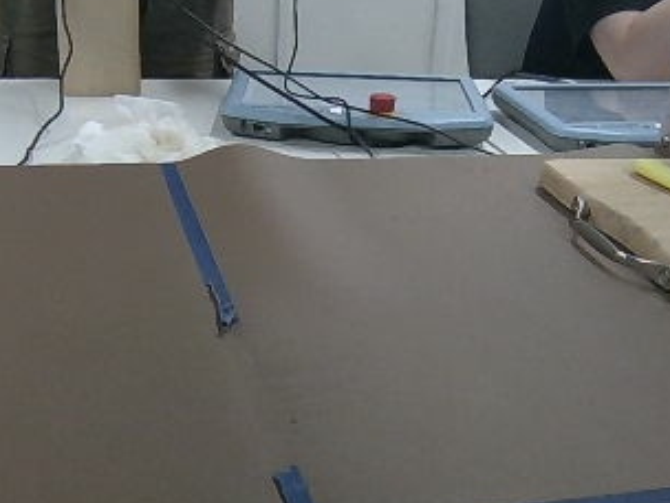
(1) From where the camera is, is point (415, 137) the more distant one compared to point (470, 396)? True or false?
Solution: True.
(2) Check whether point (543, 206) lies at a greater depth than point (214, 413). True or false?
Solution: True.
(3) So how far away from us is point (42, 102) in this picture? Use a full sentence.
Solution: The scene depth at point (42, 102) is 120.6 cm.
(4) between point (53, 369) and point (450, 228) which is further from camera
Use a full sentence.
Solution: Given point (53, 369) and point (450, 228), the farther one from the lens is point (450, 228).
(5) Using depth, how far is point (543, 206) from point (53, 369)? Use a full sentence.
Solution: The actual distance between point (543, 206) and point (53, 369) is close to 34.6 cm.
